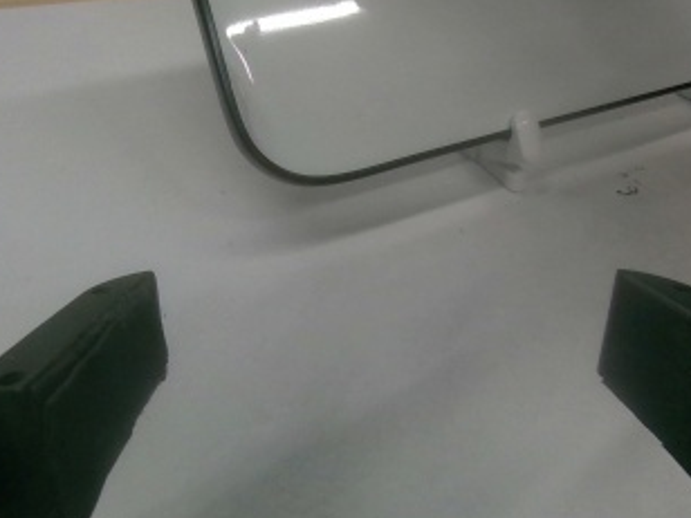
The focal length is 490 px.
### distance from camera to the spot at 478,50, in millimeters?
about 200 mm

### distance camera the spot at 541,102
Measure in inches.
about 8.4 in

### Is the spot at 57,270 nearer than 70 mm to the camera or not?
no

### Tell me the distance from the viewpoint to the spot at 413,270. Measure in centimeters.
about 19.6 cm

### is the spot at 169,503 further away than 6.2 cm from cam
yes

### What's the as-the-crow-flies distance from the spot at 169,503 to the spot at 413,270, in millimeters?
about 118 mm

